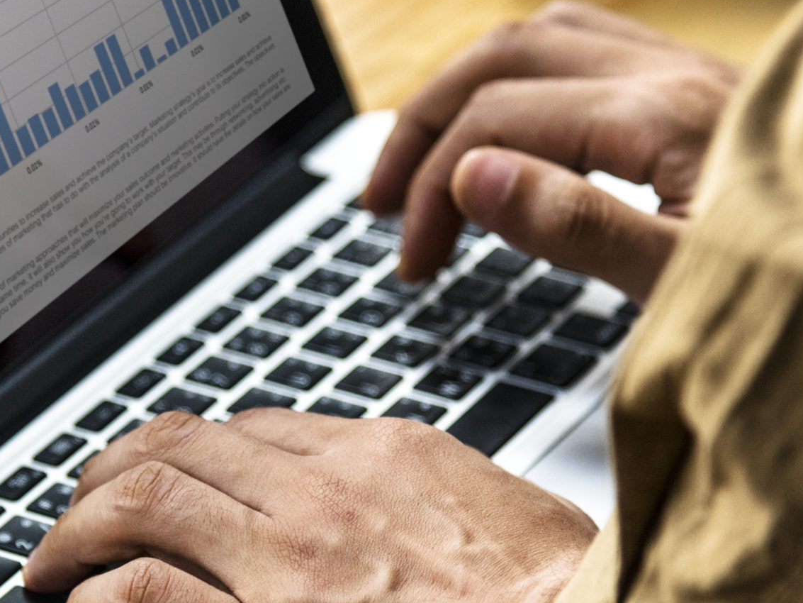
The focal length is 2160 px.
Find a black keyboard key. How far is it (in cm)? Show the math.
Location: (497, 417)
Endpoints: (458, 439), (544, 391)
Span in pixels = sqrt((544 - 458)**2 + (439 - 391)**2) = 98 px
Actual span ~ 2.8 cm
Distance = focal length * actual span / span in pixels = 2160 * 2.8 / 98 = 61.7 cm
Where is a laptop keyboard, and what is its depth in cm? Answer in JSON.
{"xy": [294, 364], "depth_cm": 62.9}
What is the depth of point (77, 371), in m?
0.633
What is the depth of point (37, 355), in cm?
62.7
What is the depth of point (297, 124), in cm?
71.3
